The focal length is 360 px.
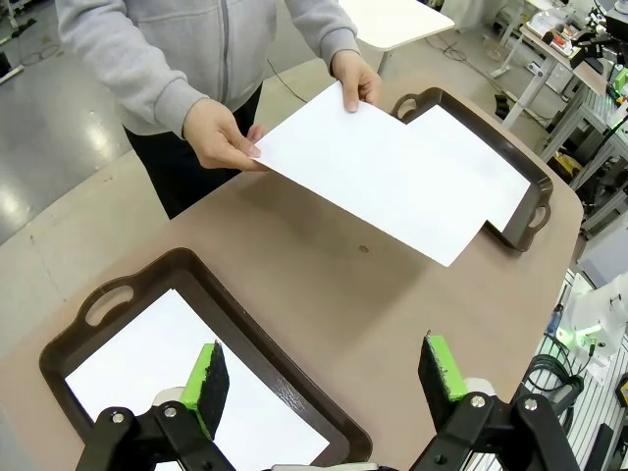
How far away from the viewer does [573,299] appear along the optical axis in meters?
0.746

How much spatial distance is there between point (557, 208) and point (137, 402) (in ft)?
3.068

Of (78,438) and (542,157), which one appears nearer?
(78,438)

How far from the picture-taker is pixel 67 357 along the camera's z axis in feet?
1.269

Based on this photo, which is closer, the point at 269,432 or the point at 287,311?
the point at 269,432

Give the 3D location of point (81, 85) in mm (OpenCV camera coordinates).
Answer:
(-1507, -998, 1841)

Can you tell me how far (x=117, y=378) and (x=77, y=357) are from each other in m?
0.068

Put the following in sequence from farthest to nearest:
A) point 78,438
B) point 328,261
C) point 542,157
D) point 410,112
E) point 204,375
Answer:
point 542,157, point 410,112, point 328,261, point 78,438, point 204,375

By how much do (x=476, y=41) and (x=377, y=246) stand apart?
152.37 inches

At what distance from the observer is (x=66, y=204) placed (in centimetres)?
145.4

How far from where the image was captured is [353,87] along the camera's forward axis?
18.10 inches

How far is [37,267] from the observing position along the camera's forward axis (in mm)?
1273

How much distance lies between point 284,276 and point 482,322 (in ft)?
1.105

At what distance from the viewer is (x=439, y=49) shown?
2.884 m

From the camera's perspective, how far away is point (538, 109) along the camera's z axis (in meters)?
2.689

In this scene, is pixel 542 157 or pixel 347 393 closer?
pixel 347 393

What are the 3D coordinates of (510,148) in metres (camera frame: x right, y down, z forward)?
(0.475, -0.211, 0.734)

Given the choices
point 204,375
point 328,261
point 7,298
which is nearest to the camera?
point 204,375

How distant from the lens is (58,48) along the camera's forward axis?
201.9 cm

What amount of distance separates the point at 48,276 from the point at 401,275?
1.499m

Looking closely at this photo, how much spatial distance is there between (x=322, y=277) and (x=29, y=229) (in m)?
1.627

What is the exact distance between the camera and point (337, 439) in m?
0.410

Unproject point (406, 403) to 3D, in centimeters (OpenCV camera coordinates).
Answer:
(13.5, 23.5, 45.2)
